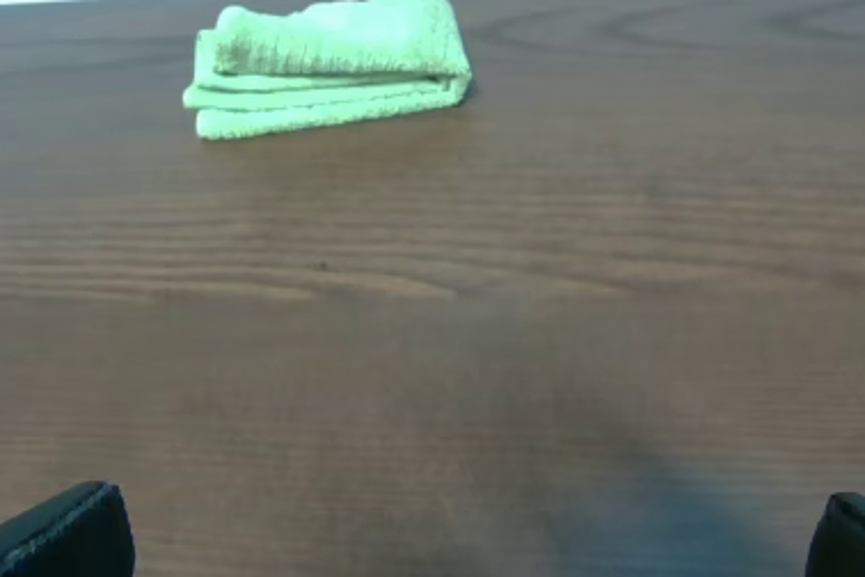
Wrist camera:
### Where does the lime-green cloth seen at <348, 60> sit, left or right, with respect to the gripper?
From what I can see, left.

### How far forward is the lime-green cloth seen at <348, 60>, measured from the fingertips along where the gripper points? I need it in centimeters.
About 35.6 centimeters, forward only.

